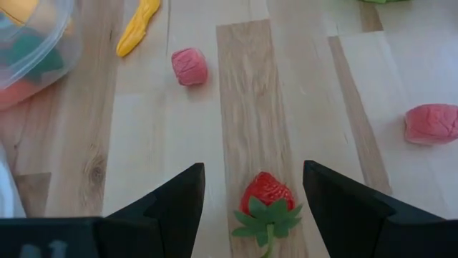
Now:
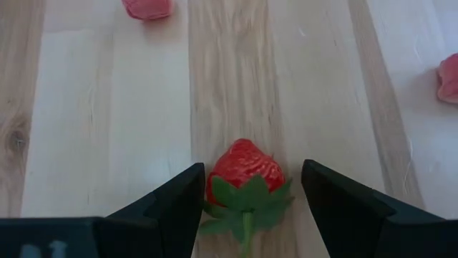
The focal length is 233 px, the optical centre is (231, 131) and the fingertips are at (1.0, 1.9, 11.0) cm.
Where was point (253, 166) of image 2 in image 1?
[272, 191]
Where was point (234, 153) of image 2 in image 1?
[259, 182]
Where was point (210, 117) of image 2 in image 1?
[238, 155]
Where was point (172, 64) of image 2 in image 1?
[208, 117]
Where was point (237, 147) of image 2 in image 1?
[261, 178]
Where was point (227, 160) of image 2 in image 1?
[255, 187]
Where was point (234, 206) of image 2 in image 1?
[260, 219]
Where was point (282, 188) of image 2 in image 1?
[295, 208]
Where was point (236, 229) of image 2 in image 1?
[260, 236]
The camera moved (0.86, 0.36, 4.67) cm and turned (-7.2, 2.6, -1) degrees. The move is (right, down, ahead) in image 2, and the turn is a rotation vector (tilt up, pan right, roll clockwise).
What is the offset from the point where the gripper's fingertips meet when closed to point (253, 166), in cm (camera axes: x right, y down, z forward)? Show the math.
Match in image 1: (272, 191)
Lens distortion: small
Without the rotation = (272, 191) rotated by (7.2, -2.6, 1) degrees = (260, 161)
Parallax in x = 260 − 253 = 7 px, too small to triangulate
Depth ≈ 9.3 cm
Right of the camera = (x − centre x) × depth ÷ focal length = (253 − 231) × 9.3 ÷ 233 = 0.9 cm
Down from the camera = (y − centre y) × depth ÷ focal length = (166 − 131) × 9.3 ÷ 233 = 1.4 cm
Offset = (right, down, depth) − fingertips = (0.9, 1.4, 9.3) − (1.0, 1.9, 11.0) = (-0.1, -0.5, -1.7) cm
Between the fingers? maybe
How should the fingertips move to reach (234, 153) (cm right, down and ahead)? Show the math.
Match in image 1: (259, 182)
Lens distortion: small, but the point shifts too little to triangulate reliably
Depth ≈ 9.9 cm
Right of the camera = (x − centre x) × depth ÷ focal length = (234 − 231) × 9.9 ÷ 233 = 0.1 cm
Down from the camera = (y − centre y) × depth ÷ focal length = (153 − 131) × 9.9 ÷ 233 = 0.9 cm
Offset = (right, down, depth) − fingertips = (0.1, 0.9, 9.9) − (1.0, 1.9, 11.0) = (-0.9, -1.0, -1.1) cm
Between the fingers? maybe
